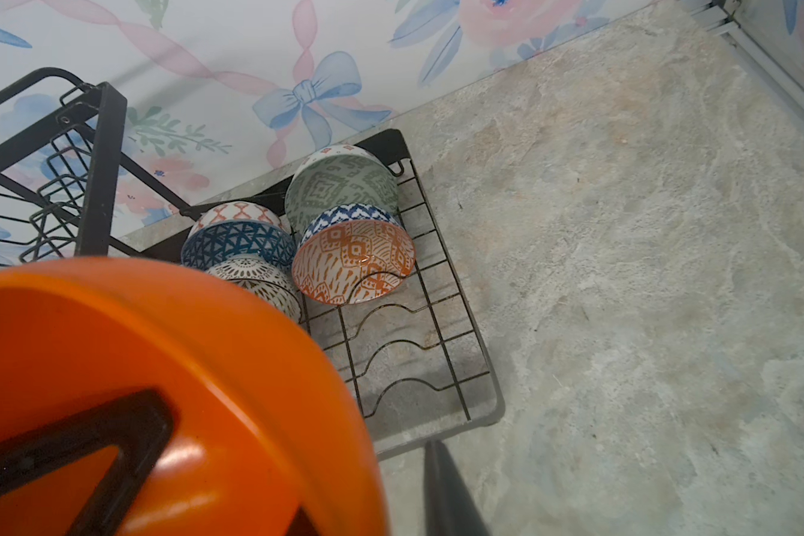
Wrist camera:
The green bowl at (342, 179) within 0.22 metres of the fingers' ends? Write 1 for yes and 0 for no.
0
from the fingertips, is the blue-and-white patterned bowl at (230, 239) under 0.6 metres away
Write 1 for yes and 0 for no.
1
